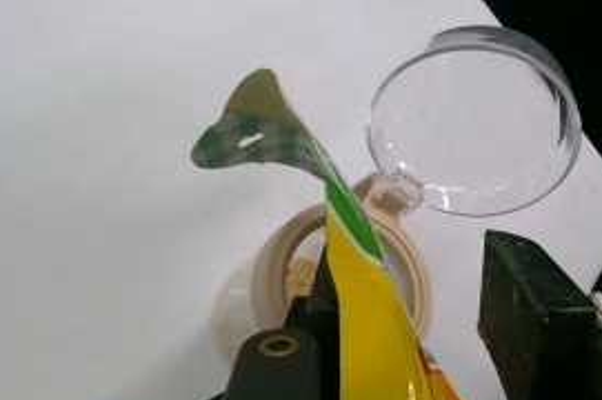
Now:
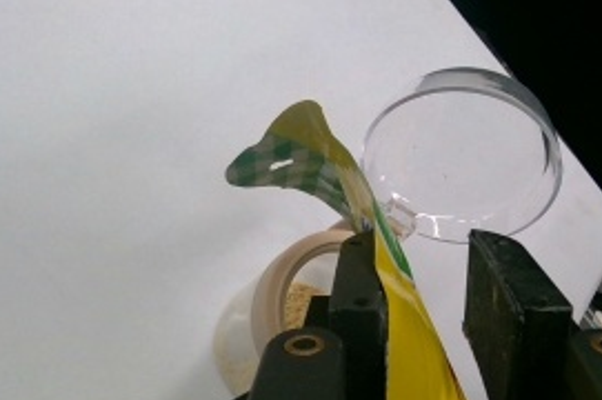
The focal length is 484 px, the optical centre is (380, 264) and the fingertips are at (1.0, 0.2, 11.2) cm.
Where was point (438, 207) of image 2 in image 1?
[448, 178]
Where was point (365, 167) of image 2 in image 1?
[371, 134]
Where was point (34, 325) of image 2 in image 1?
[27, 297]
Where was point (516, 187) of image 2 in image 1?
[530, 157]
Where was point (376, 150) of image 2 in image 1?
[383, 115]
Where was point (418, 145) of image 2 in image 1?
[428, 110]
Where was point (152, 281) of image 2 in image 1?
[149, 253]
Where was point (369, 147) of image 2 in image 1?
[376, 113]
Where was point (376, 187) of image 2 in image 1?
[381, 156]
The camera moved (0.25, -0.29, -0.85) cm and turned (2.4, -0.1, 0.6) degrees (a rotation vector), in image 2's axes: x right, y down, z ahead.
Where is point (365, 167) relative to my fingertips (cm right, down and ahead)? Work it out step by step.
Match in image 1: (371, 134)
Lens distortion: small
Corrected for the turn = (371, 134) rotated by (-2.4, 0.1, -0.6) degrees = (371, 156)
Shift in y = 156 - 167 = -11 px
Pixels from centre = 156 - 264 = -108 px
Depth = (focal length · move down - pixels from centre · move ahead) / shift = (484 · (-0.29) - (-108) · (-0.85)) / (-11) = (-140.36 - 91.8) / (-11) = -232.16 / (-11) = 21.1 cm
Right of the camera = (x - centre x) · depth / focal length = (365 - 380) · 21.1 / 484 = -0.7 cm
Down from the camera = (y - centre y) · depth / focal length = (167 - 264) · 21.1 / 484 = -4.2 cm
Offset = (right, down, depth) - fingertips = (-0.7, -4.2, 21.1) - (1.0, 0.2, 11.2) = (-1.7, -4.4, 9.9) cm
Is that point where the fingertips would close? no
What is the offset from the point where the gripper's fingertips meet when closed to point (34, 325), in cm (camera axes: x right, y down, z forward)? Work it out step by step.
Match in image 1: (27, 297)
Lens distortion: small
Corrected for the turn = (27, 297) rotated by (-2.4, 0.1, -0.6) degrees = (27, 321)
Shift in x = 27 - 34 = -7 px, too small to triangulate
Depth by eye ≈ 22.9 cm
Right of the camera = (x - centre x) · depth / focal length = (34 - 380) · 22.9 / 484 = -16.4 cm
Down from the camera = (y - centre y) · depth / focal length = (325 - 264) · 22.9 / 484 = 2.9 cm
Offset = (right, down, depth) - fingertips = (-16.4, 2.9, 22.9) - (1.0, 0.2, 11.2) = (-17.4, 2.7, 11.7) cm
Is that point where the fingertips would close? no
